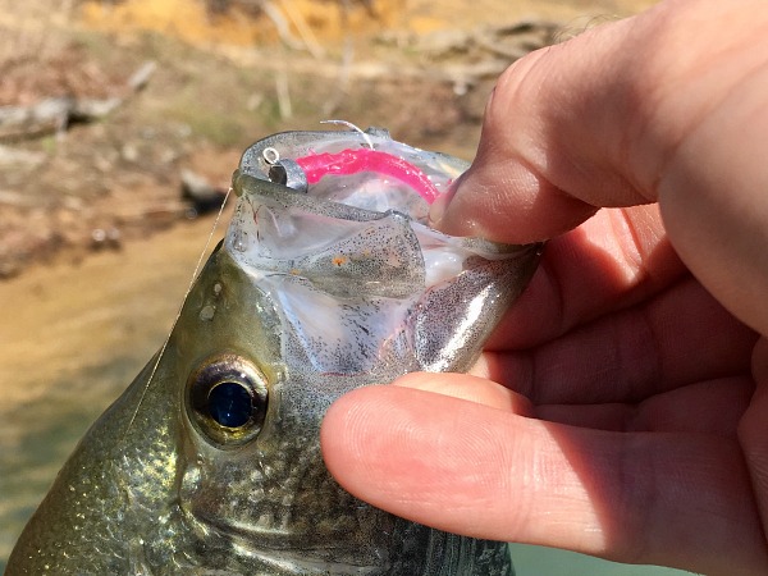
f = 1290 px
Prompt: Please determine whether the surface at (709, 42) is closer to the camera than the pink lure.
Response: Yes.

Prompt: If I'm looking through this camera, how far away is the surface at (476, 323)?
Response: 17.1 cm.

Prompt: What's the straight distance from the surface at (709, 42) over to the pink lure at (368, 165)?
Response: 5.6 cm.

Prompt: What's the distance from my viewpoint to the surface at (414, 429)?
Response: 15.1 cm.

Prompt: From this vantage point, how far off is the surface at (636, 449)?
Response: 16.2 cm.

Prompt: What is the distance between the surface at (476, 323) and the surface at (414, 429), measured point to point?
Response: 2.5 cm.

